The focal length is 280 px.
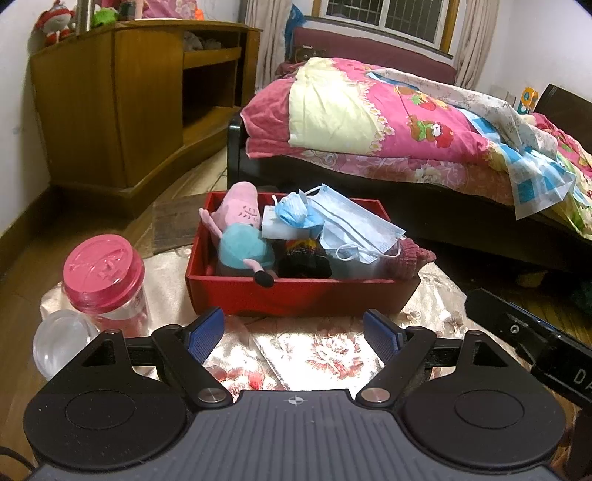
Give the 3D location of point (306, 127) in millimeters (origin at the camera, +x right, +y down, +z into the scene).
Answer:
(22, -240, 505)

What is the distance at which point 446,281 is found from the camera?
0.423 m

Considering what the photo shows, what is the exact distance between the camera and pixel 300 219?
287mm

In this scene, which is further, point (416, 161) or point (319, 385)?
point (416, 161)

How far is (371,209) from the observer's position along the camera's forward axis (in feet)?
1.501

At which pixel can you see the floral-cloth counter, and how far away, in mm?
(318, 348), 317 mm

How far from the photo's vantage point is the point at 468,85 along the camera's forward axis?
2.146 meters

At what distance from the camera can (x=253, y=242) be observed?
0.332 metres

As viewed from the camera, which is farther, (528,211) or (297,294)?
(528,211)

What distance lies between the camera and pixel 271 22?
6.383ft

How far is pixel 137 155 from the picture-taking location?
28.28 inches

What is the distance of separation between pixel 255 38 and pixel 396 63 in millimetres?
1598

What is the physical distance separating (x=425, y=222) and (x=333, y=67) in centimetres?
91.8

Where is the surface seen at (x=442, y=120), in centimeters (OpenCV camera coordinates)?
(32.4, -28.5, 49.9)

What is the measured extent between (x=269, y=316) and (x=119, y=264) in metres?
0.196

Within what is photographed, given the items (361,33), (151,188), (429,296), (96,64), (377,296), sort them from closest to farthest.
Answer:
(377,296) < (429,296) < (96,64) < (151,188) < (361,33)

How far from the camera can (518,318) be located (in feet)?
0.335

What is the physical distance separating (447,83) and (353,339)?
299.0 cm
